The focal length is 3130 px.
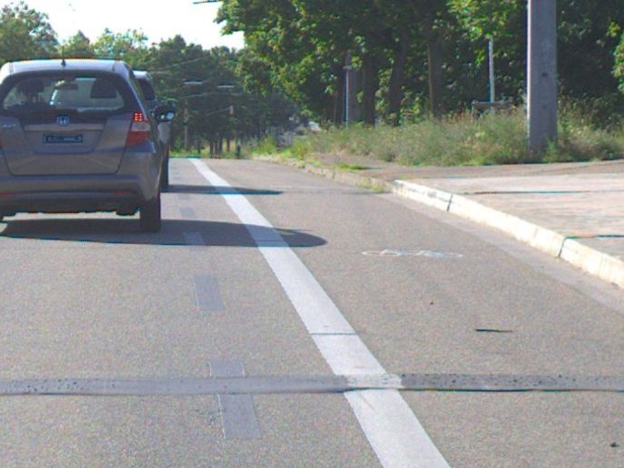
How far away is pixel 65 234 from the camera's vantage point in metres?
26.5

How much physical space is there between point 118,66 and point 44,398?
1269 centimetres

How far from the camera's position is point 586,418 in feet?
44.1

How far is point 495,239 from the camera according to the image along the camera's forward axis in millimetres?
26483

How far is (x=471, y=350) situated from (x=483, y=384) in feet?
5.32

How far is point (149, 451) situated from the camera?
12.1m

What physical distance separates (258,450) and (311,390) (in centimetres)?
195

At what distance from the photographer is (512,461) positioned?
39.3 feet

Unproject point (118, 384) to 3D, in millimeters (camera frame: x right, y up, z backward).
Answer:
(-883, -678, -14257)

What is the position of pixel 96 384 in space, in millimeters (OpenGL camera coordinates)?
(-978, -677, -14208)

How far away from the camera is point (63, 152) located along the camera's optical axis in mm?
26012

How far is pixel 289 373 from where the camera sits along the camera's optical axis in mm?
14925

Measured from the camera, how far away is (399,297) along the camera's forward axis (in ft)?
63.6

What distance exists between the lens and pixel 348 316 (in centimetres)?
1806

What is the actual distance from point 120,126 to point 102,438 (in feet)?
44.1

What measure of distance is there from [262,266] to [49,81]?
5710 mm

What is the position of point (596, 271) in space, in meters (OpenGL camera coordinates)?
(2.03, -0.26, -22.49)
